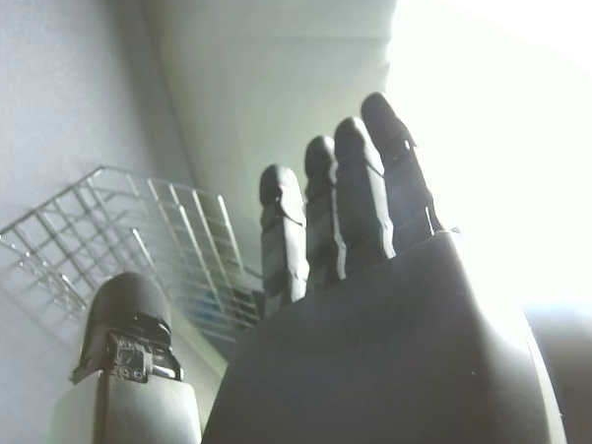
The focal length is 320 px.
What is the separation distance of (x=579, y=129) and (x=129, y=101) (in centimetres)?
46.5

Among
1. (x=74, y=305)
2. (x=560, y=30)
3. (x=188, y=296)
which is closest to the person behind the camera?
(x=560, y=30)

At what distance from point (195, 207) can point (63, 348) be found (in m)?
0.22

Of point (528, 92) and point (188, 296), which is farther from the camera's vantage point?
point (188, 296)

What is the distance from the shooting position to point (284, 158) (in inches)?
16.41

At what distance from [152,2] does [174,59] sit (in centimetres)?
5.5

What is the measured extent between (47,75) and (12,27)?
0.04 m

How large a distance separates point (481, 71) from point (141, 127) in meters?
0.36

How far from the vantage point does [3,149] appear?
0.26m

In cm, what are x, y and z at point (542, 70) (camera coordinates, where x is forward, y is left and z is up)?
(28.0, -22.8, 14.1)

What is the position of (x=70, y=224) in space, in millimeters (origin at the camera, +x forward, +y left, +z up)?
(326, 221, -3)

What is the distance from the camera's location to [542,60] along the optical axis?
27.5 centimetres

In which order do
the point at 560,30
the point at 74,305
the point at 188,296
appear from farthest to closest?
the point at 188,296, the point at 74,305, the point at 560,30

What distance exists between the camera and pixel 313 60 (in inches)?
13.05

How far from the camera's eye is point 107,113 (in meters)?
0.33

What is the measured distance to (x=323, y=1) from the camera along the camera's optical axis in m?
0.29

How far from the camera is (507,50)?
0.28m

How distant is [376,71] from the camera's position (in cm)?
32.2

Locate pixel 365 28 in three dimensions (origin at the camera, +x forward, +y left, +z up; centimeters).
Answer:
(29.9, -6.6, 18.3)

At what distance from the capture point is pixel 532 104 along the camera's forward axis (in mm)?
301

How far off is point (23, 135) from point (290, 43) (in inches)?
9.83

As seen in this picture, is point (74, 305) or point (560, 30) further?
point (74, 305)

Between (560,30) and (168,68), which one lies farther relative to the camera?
(168,68)
